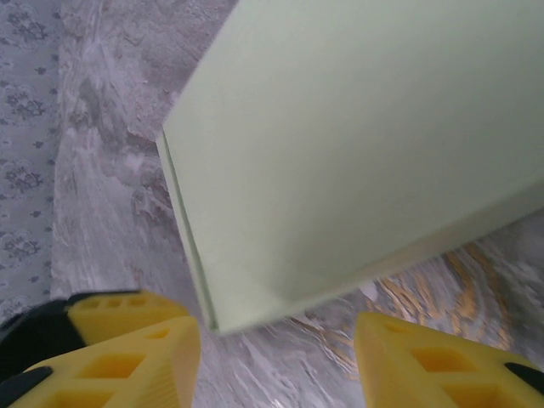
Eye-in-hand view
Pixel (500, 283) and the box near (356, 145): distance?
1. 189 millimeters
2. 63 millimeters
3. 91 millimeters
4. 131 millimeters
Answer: 2.
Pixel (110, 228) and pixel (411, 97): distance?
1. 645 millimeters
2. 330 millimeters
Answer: 2.
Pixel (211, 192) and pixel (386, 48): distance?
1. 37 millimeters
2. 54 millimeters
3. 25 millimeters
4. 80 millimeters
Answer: 4.
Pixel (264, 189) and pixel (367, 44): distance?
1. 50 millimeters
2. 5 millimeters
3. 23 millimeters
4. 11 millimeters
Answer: 1.
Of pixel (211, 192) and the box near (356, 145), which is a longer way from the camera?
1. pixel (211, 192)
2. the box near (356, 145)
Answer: 1.
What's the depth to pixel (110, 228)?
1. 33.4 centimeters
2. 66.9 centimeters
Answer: 1.
